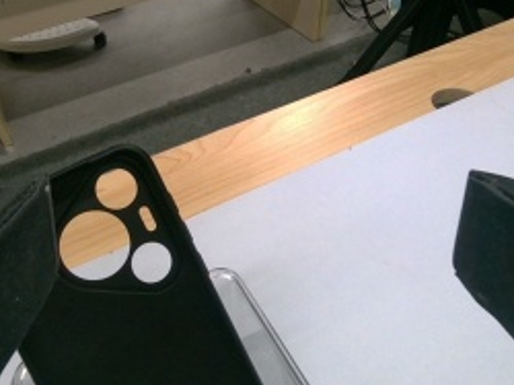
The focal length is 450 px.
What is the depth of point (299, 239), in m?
0.300
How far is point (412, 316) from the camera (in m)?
0.256
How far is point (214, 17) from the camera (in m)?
1.910
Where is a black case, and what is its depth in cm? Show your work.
Location: (130, 346)
Opposite edges: (23, 359), (207, 271)
Apparent span = √((207 - 23)² + (359 - 271)²) = 204 px
True span ≈ 8.0 cm
Depth = focal length × true span / apparent span = 450 × 8.0 / 204 = 17.6 cm
